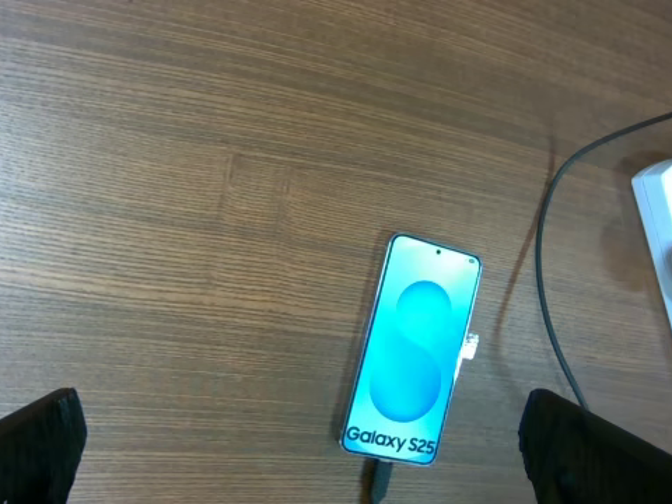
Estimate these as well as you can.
**How much reach is still needed along the approach axis to get level with the phone at <410, 349>? Reply in plain English.**
17.1 cm in the pointing direction.

**What's the depth of the connector at <377, 482> in this frame? Reply in plain English.**
Roughly 30.0 cm from the viewpoint.

**On which side, left or right, of the fingers is the connector at <377, 482>? Reply in plain English.**
Easy: right.

**Gripper needs to go left or right to reach the phone at <410, 349>? Reply in plain English.**
That's right.

